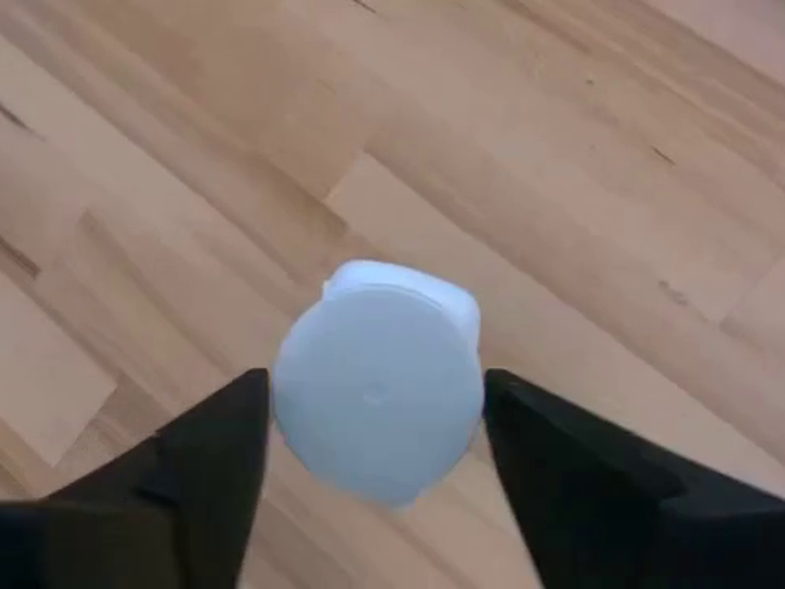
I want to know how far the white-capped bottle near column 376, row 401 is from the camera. 104mm.
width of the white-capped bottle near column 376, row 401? 41mm.
